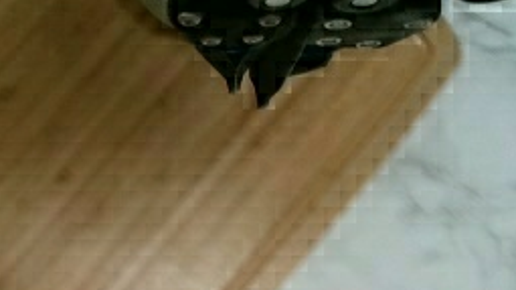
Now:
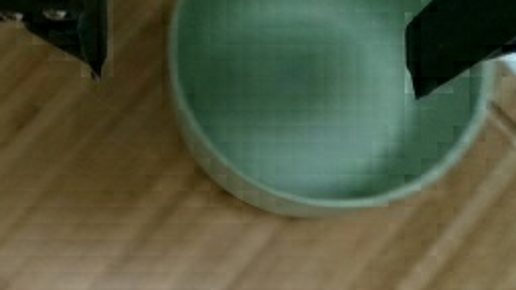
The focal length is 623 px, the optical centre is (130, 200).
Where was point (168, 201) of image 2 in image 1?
[122, 33]
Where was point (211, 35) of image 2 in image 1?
out of view
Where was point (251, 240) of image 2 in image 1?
[180, 58]
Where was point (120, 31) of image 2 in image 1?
out of view
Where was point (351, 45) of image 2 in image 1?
out of view
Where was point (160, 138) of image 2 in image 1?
out of view
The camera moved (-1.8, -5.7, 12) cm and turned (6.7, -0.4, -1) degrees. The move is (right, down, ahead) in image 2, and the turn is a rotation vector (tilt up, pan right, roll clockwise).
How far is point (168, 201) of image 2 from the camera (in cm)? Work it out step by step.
Same point in image 1: (122, 33)
Lens distortion: small
With the camera's turn undone = (122, 33) rotated by (-6.7, 0.4, 1) degrees = (129, 109)
Disparity in y = 109 - 201 = -92 px
Pixels from centre = 109 - 200 = -91 px
Depth = (focal length × move down - pixels from centre × move ahead) / disparity = (623 × (-5.7) - (-91) × 12) / (-92) = (-3551.1 - (-1092)) / (-92) = -2459.1 / (-92) = 26.7 cm
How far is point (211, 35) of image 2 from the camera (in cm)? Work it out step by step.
Same point in image 1: out of view, so can't triangulate
Depth ≈ 26.7 cm
